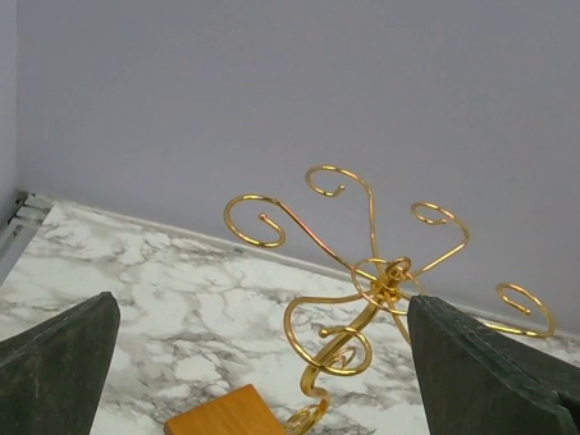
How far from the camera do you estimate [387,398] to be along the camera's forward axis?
697 millimetres

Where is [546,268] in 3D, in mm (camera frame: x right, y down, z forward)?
(463, 92, 901)

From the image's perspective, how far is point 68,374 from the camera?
0.373ft

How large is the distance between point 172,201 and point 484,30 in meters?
0.517

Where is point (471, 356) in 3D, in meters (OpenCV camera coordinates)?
(0.037, 0.028, 0.100)

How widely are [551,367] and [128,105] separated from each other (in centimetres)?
71.3

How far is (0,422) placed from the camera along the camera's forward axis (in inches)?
3.38

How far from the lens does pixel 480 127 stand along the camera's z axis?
73.7 cm

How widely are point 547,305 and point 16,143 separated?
0.973 m

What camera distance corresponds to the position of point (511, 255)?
0.883 m

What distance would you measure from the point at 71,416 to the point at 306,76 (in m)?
0.631

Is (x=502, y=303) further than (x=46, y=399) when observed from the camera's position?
Yes

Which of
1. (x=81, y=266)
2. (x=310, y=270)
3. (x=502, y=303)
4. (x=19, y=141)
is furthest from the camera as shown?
(x=502, y=303)

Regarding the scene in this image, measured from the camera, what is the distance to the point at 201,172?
0.784 metres

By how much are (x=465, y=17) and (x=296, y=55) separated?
8.61 inches

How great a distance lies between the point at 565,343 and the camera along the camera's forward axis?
96.2 centimetres

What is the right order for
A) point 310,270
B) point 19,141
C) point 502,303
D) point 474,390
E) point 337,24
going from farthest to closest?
point 502,303 → point 310,270 → point 19,141 → point 337,24 → point 474,390

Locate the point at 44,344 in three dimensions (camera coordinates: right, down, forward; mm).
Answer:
(-52, 27, 103)

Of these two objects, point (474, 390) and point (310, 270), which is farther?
point (310, 270)

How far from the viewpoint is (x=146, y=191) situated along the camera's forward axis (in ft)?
2.643

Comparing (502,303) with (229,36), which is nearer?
(229,36)

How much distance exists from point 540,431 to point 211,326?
650 mm

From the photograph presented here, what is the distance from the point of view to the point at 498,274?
35.85 inches
